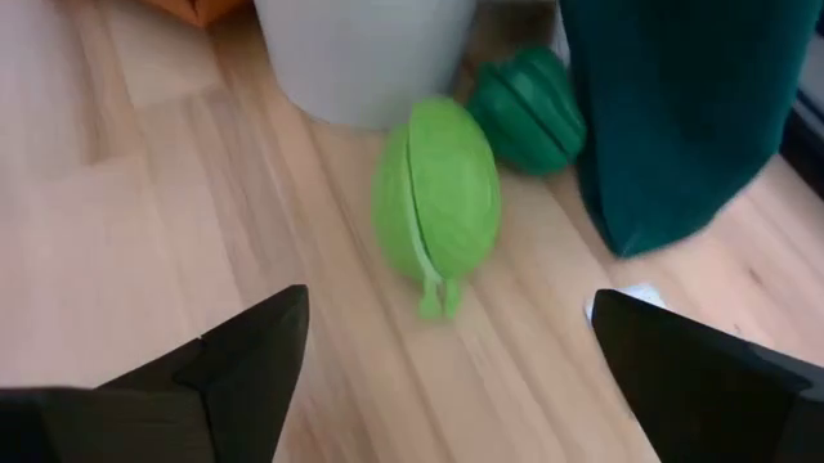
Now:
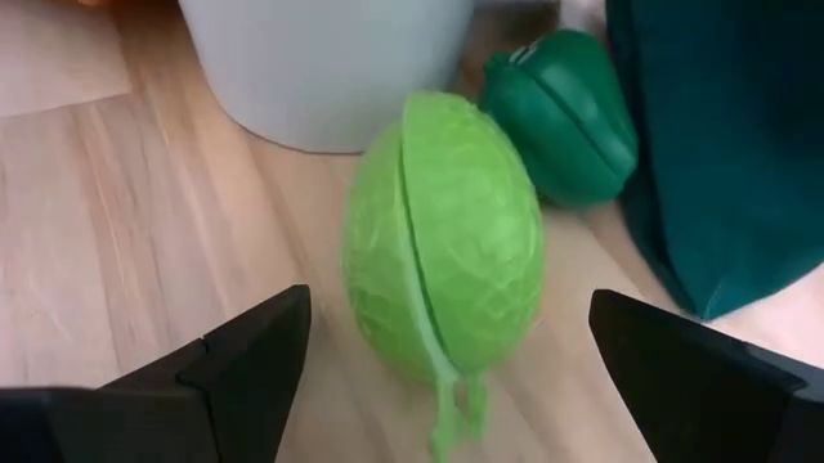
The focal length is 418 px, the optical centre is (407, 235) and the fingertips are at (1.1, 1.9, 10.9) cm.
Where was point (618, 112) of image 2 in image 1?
[571, 110]
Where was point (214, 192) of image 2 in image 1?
[283, 158]
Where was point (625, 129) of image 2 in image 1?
[576, 122]
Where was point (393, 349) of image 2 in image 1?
[398, 257]
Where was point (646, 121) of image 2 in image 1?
[593, 117]
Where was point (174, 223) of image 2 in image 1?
[258, 178]
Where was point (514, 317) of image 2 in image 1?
[478, 244]
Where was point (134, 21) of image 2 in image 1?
[221, 28]
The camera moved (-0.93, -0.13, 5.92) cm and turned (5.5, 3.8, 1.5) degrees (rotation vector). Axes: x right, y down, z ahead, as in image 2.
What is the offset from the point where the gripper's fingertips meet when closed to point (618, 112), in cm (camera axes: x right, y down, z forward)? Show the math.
Match in image 1: (571, 110)
Lens distortion: small
Corrected for the turn = (571, 110) rotated by (-5.5, -3.8, -1.5) degrees = (534, 151)
Shift in x = 534 - 618 = -84 px
Pixels from centre = 534 - 407 = 127 px
Depth = (focal length * move right - pixels from centre * move ahead) / shift = (418 * (-0.93) - 127 * 5.92) / (-84) = (-388.74 - 751.84) / (-84) = -1140.58 / (-84) = 13.6 cm
Right of the camera = (x - centre x) * depth / focal length = (618 - 407) * 13.6 / 418 = 6.9 cm
Down from the camera = (y - centre y) * depth / focal length = (112 - 235) * 13.6 / 418 = -4.0 cm
Offset = (right, down, depth) - fingertips = (6.9, -4.0, 13.6) - (1.1, 1.9, 10.9) = (5.8, -5.9, 2.7) cm
Between the fingers? no
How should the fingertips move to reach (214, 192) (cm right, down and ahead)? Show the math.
Match in image 1: (283, 158)
Lens distortion: small
Corrected for the turn = (283, 158) rotated by (-5.5, -3.8, -1.5) degrees = (252, 201)
Shift in x = 252 - 214 = 38 px
Pixels from centre = 252 - 407 = -155 px
Depth = (focal length * move right - pixels from centre * move ahead) / shift = (418 * (-0.93) - (-155) * 5.92) / 38 = (-388.74 - (-917.6)) / 38 = 528.86 / 38 = 13.9 cm
Right of the camera = (x - centre x) * depth / focal length = (214 - 407) * 13.9 / 418 = -6.4 cm
Down from the camera = (y - centre y) * depth / focal length = (192 - 235) * 13.9 / 418 = -1.4 cm
Offset = (right, down, depth) - fingertips = (-6.4, -1.4, 13.9) - (1.1, 1.9, 10.9) = (-7.5, -3.3, 3.0) cm
Between the fingers? no
